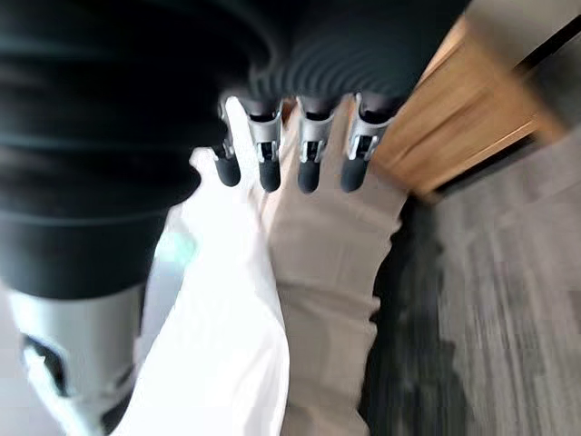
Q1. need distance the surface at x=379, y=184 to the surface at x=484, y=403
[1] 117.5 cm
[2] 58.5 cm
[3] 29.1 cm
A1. 2

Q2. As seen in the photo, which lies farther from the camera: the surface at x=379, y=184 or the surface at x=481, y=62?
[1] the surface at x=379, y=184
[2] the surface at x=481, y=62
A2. 1

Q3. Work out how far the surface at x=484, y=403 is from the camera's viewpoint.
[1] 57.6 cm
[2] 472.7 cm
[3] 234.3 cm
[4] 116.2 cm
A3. 1

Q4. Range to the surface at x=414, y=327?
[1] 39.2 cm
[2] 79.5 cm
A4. 2

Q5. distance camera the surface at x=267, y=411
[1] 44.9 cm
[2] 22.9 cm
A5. 1

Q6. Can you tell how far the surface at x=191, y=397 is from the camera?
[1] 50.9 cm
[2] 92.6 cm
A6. 1

